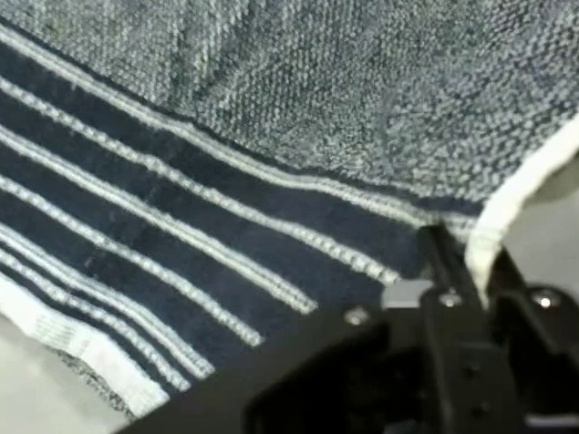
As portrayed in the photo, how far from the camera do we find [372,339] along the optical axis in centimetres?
11.6

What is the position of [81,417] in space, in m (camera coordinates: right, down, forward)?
(-0.093, 0.091, 0.315)

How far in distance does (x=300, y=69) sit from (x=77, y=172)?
10.7 cm

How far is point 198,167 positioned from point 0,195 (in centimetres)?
8.7

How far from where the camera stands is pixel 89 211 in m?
0.299

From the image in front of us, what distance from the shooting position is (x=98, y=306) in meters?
0.287

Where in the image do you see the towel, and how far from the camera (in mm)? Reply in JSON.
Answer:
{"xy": [197, 20], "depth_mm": 285}

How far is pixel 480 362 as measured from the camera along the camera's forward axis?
0.099 m

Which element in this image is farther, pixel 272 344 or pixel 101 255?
pixel 101 255

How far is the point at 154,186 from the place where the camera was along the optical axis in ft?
0.970

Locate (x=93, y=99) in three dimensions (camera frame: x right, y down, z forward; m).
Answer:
(-0.084, -0.051, 0.295)

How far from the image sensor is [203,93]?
0.954ft

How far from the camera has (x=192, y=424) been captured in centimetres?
9.4

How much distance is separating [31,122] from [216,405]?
0.234 metres

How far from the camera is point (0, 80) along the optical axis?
0.295 m

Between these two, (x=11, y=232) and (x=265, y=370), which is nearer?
(x=265, y=370)

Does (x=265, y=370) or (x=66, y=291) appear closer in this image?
(x=265, y=370)

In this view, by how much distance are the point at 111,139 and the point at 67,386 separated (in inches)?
4.46
